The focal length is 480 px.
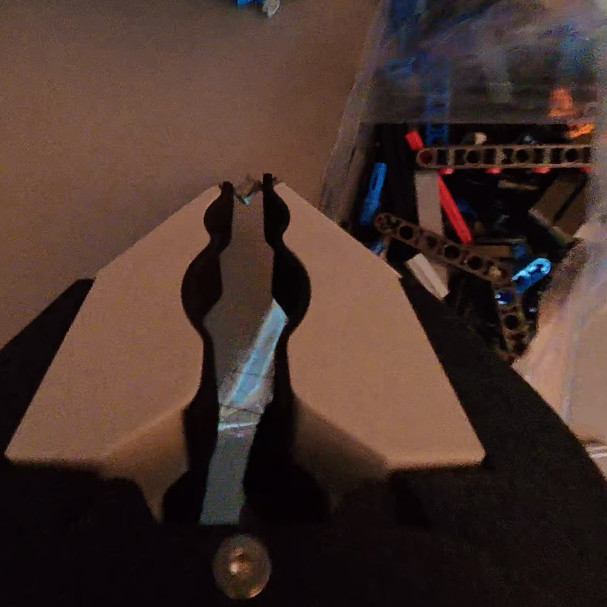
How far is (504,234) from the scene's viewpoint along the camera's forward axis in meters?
0.178

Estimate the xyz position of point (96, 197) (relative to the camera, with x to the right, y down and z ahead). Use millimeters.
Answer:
(-82, -43, 176)

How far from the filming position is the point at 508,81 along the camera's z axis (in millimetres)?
157

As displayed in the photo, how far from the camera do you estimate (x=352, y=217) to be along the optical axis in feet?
0.610

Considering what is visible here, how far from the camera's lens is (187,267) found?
3.71 inches

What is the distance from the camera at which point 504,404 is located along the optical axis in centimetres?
7.8

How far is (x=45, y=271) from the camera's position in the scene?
0.559ft

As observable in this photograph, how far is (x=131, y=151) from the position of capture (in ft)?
0.588

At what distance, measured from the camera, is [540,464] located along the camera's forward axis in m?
0.071

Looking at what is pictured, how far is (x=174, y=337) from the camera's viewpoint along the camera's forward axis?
8.1 centimetres

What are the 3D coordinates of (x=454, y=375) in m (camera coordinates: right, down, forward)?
(0.023, 0.010, 0.081)
